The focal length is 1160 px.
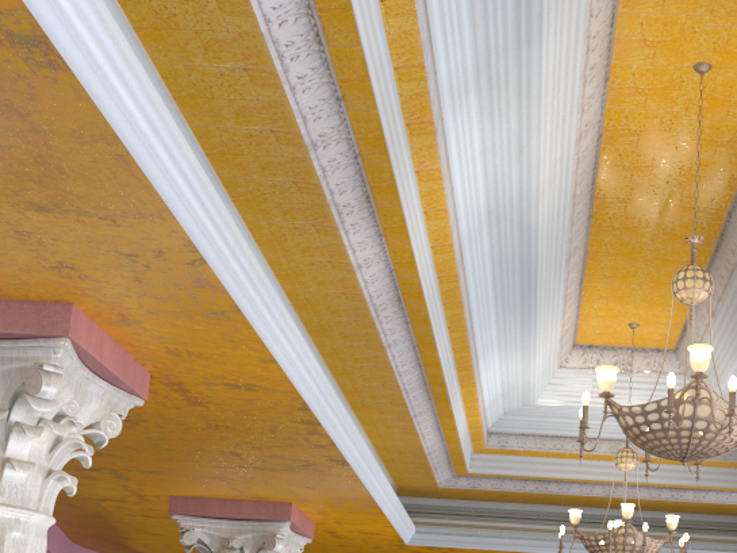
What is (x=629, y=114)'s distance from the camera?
6739 millimetres

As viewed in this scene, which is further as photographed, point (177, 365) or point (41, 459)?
point (177, 365)

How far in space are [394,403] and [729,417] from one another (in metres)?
3.83

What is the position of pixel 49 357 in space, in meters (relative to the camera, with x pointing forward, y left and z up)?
(5.37, 1.40, -0.38)

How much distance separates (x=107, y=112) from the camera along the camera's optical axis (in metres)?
3.72

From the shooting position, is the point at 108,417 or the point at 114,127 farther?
the point at 108,417

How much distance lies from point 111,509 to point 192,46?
23.9 ft

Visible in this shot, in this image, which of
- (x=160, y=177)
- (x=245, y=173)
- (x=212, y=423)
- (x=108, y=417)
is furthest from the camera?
(x=212, y=423)

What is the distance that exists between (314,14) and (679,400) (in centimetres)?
234

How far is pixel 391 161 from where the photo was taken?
5251 millimetres

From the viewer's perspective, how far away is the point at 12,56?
346cm

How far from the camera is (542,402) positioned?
10627 millimetres

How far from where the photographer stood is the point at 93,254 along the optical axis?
479 cm

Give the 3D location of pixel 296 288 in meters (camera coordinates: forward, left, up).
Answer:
(6.53, 0.38, -0.08)

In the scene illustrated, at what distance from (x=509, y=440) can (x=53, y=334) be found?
6412 millimetres

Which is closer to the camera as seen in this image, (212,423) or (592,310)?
(212,423)

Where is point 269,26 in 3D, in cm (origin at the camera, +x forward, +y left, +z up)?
(426, 32, 81)

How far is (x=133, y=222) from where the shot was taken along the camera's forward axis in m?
4.45

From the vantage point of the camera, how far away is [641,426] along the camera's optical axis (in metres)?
5.42

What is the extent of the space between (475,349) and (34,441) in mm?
3930

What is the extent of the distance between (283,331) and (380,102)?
1.34 meters

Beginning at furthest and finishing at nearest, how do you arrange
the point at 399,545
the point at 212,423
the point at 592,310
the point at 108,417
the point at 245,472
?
the point at 399,545
the point at 592,310
the point at 245,472
the point at 212,423
the point at 108,417

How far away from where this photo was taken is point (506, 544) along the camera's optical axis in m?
11.3
